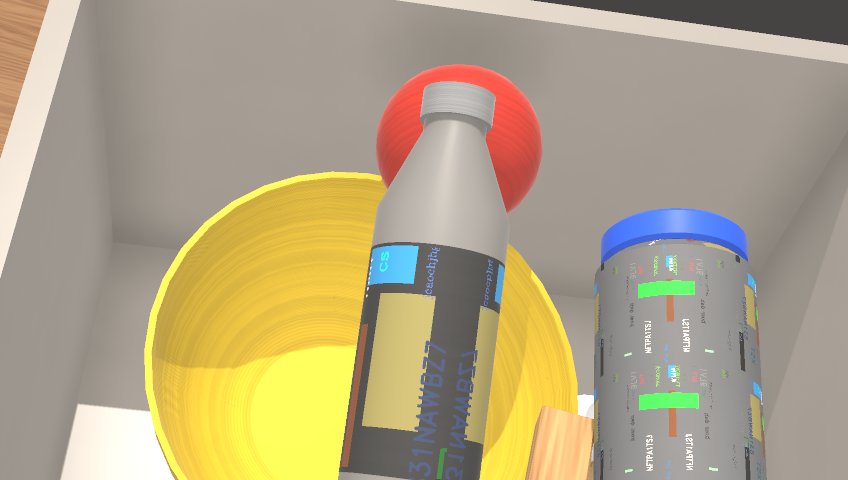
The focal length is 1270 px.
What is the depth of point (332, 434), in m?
0.616
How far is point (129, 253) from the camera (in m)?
0.741
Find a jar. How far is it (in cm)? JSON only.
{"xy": [677, 351], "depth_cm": 52.6}
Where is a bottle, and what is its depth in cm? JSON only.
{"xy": [431, 303], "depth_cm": 48.2}
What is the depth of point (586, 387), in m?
0.735
